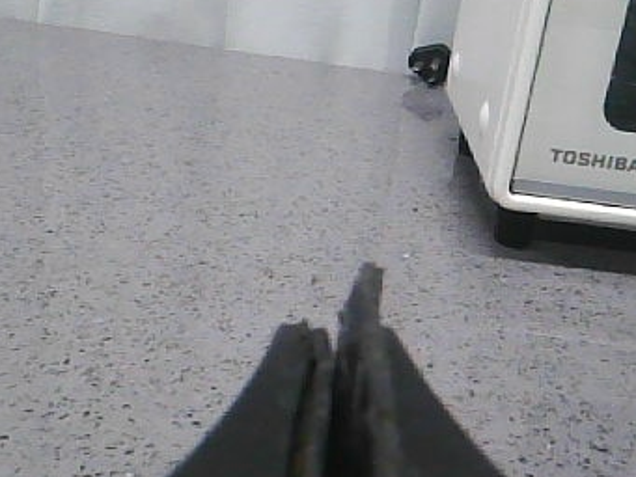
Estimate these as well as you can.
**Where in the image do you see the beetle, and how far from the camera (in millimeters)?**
I can't spot any beetle.

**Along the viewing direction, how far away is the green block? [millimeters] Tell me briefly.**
I can't find the green block in this picture.

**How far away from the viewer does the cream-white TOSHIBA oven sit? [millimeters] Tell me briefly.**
The cream-white TOSHIBA oven is at a depth of 379 millimeters.

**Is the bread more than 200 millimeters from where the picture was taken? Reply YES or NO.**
I don't see any bread in this image.

